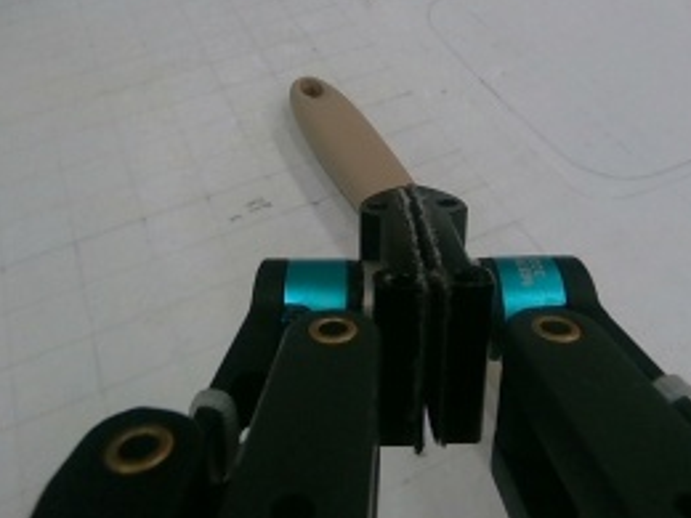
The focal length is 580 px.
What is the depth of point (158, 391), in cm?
16.4
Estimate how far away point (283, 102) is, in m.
0.243
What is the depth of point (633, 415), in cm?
5.6
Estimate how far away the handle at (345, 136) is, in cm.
21.0
